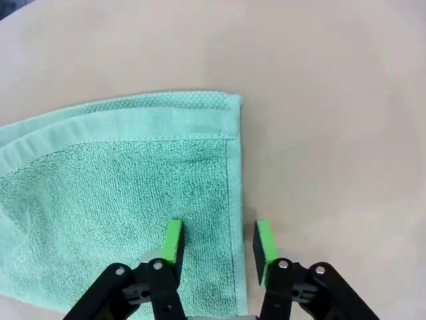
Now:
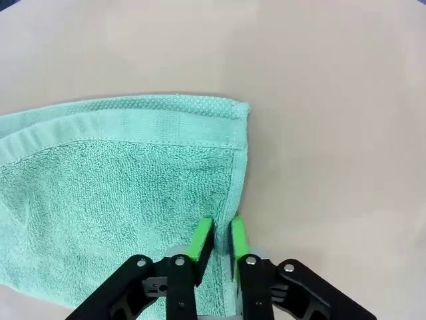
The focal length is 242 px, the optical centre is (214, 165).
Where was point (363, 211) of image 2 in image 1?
[397, 186]
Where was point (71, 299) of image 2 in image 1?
hidden
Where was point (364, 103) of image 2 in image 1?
[392, 86]
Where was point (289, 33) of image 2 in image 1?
[325, 24]
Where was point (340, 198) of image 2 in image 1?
[378, 174]
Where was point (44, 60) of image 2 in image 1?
[75, 51]
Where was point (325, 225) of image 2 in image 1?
[367, 201]
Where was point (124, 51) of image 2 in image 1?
[169, 39]
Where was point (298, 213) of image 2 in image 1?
[344, 191]
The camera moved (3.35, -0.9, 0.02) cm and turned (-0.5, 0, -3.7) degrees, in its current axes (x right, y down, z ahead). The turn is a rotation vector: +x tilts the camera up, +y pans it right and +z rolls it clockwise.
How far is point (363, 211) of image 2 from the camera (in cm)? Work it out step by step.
In image 1: (397, 186)
Lens distortion: too large to triangulate
Depth by eye ≈ 14.8 cm
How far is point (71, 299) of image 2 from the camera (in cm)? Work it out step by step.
In image 1: hidden, so can't triangulate
Depth by eye ≈ 15.7 cm
